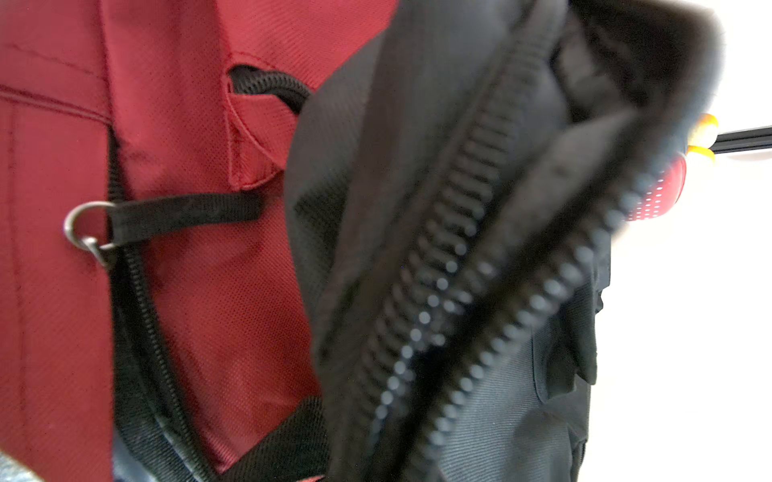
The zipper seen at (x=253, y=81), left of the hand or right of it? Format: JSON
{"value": "left"}
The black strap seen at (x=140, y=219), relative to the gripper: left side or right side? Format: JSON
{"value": "left"}
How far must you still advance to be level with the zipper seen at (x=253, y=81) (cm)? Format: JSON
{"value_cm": 3.8}
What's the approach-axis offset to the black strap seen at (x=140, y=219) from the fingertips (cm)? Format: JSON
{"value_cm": 1.0}
